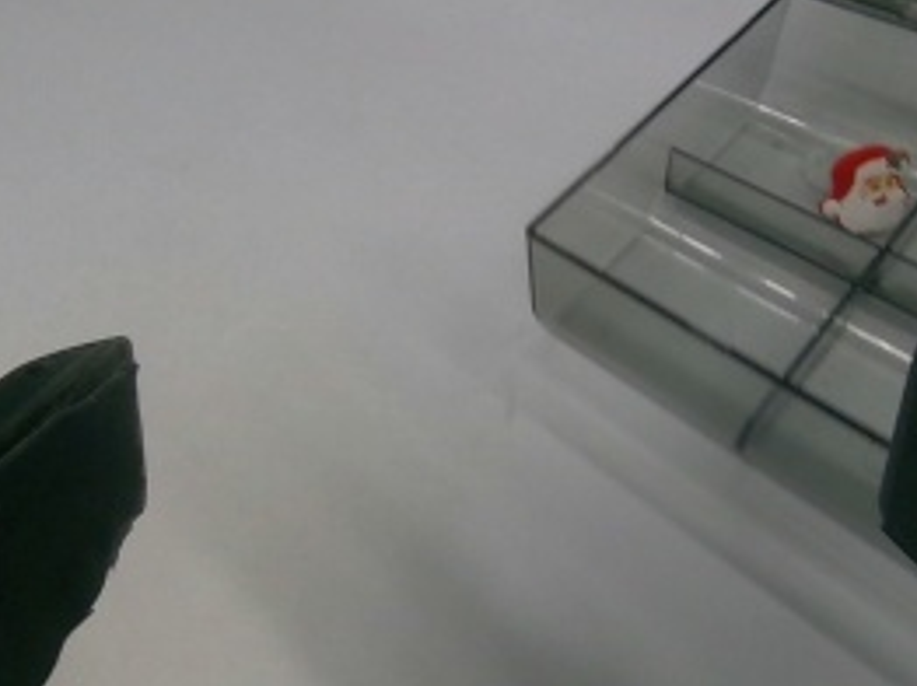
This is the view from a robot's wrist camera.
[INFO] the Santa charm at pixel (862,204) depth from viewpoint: 20.7 cm.
